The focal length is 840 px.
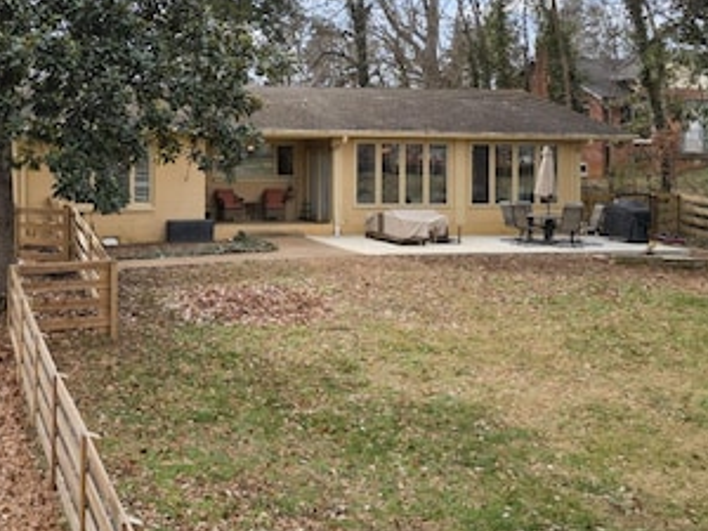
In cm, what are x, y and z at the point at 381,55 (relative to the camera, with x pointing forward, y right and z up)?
(3681, 116, 929)

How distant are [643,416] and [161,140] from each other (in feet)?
24.6

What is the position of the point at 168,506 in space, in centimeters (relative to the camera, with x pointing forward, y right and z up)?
(631, -138, -176)

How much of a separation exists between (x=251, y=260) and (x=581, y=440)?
9.05 m

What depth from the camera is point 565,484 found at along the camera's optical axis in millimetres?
7292

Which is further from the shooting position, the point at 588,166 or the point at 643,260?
the point at 588,166

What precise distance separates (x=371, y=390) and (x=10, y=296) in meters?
4.68

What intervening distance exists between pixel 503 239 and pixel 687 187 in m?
12.0

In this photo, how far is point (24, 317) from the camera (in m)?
8.31

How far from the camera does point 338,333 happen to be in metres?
11.6

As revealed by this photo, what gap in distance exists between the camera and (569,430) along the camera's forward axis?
8.59m

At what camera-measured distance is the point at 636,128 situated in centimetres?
3600

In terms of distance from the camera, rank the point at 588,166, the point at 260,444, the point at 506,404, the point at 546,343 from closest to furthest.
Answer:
the point at 260,444 → the point at 506,404 → the point at 546,343 → the point at 588,166

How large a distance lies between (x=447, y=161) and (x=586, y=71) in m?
27.1

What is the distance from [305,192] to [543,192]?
20.4 feet

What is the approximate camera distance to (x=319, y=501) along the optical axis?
6.63m

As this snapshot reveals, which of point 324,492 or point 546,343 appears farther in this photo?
point 546,343

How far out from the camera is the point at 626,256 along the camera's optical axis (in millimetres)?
17907

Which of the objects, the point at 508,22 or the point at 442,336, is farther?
the point at 508,22

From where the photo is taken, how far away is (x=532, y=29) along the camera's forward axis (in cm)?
3824

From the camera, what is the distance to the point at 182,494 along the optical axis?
6.54m

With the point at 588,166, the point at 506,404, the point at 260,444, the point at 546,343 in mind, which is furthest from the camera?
the point at 588,166

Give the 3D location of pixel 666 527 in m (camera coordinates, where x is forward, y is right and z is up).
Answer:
(6.72, 2.20, -1.84)
